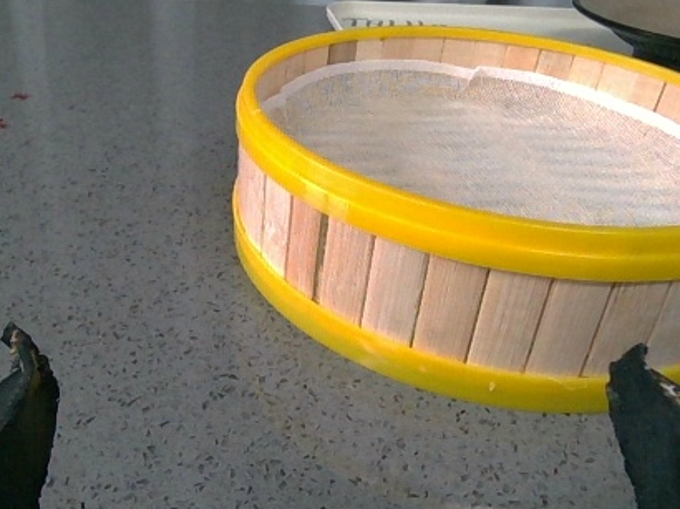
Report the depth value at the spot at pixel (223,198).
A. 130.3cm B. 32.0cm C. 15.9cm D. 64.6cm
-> B. 32.0cm
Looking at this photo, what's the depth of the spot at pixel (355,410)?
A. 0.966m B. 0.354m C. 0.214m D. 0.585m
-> C. 0.214m
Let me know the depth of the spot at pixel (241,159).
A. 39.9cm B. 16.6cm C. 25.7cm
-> C. 25.7cm
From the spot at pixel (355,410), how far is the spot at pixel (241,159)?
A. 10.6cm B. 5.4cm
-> A. 10.6cm
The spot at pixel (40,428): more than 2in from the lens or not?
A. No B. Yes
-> B. Yes
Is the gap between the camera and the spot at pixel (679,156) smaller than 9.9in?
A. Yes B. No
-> B. No
